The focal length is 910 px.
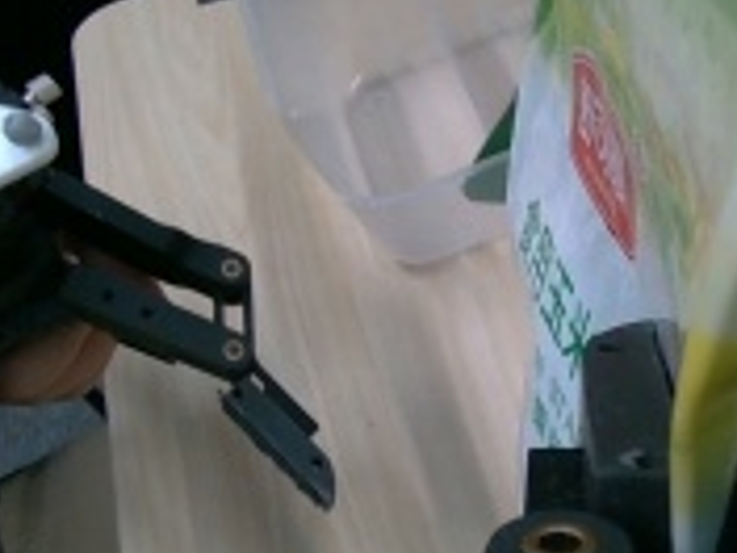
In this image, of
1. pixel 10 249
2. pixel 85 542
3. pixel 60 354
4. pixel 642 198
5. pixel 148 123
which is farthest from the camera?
pixel 148 123

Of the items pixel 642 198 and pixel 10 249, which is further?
pixel 10 249

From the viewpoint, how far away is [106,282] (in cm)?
25.4

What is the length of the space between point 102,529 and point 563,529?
1.348 ft

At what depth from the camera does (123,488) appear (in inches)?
14.20

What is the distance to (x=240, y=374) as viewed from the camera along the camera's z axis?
253 millimetres

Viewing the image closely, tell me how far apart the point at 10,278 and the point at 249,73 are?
26.7 cm

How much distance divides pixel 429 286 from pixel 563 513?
29.7cm

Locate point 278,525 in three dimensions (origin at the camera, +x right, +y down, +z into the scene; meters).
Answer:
(-0.030, 0.087, 0.328)

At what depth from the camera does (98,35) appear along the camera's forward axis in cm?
55.1

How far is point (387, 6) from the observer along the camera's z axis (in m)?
0.428

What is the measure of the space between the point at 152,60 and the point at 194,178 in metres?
0.101

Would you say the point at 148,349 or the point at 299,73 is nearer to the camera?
the point at 148,349

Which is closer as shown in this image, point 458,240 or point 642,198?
point 642,198

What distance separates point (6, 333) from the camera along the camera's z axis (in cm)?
24.8

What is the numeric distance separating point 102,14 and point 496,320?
0.332 m

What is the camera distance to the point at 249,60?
49.6cm

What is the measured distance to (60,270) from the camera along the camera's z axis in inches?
9.86

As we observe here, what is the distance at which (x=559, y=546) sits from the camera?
0.231 ft

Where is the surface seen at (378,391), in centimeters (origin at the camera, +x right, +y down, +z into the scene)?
(0.5, 4.3, 34.7)

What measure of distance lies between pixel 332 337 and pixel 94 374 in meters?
0.110

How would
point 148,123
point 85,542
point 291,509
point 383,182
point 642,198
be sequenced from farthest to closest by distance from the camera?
point 148,123, point 85,542, point 383,182, point 291,509, point 642,198

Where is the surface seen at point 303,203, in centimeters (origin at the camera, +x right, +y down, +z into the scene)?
(-2.6, -3.2, 42.1)
